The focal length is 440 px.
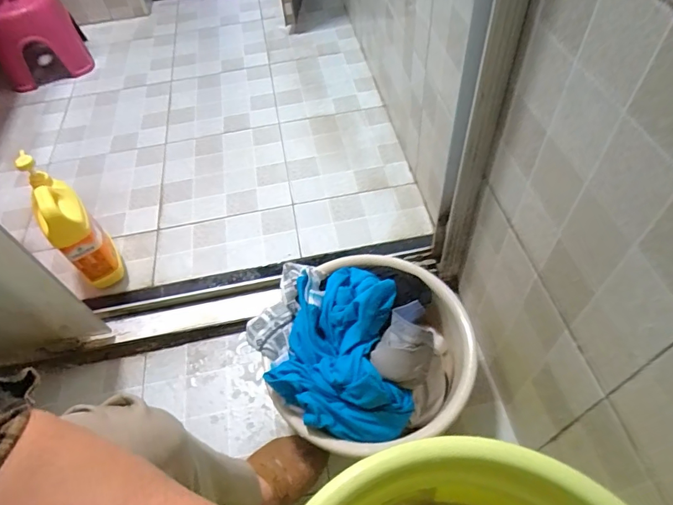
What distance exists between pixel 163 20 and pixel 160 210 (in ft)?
3.034

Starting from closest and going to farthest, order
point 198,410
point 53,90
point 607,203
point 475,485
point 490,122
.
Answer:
point 607,203 → point 475,485 → point 490,122 → point 198,410 → point 53,90

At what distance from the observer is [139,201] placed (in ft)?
3.347

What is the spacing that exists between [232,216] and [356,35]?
2.567ft

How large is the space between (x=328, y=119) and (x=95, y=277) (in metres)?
0.671

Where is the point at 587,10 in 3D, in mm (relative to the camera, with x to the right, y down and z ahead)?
(205, -198, 357)

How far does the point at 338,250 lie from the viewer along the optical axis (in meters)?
0.891

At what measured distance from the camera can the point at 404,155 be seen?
1054mm

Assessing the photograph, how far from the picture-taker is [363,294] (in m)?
0.631

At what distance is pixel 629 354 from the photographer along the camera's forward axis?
1.260ft

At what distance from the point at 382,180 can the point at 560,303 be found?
57.4 centimetres

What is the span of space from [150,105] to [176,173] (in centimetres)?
31.4

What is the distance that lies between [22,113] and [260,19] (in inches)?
31.43

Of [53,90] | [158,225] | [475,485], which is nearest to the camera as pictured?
[475,485]

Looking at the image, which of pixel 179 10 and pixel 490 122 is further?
pixel 179 10

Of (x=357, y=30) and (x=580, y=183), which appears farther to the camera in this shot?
(x=357, y=30)

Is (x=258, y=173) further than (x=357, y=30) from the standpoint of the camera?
No

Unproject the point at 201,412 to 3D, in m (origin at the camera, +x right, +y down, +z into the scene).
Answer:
(-0.231, 0.273, 0.745)

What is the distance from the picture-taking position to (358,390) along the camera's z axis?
0.581 m

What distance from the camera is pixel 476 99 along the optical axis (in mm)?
534

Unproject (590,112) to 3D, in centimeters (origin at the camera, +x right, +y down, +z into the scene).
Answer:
(22.0, -12.2, 37.8)

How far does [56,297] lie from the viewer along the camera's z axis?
27.15 inches

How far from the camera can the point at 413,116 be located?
3.154ft
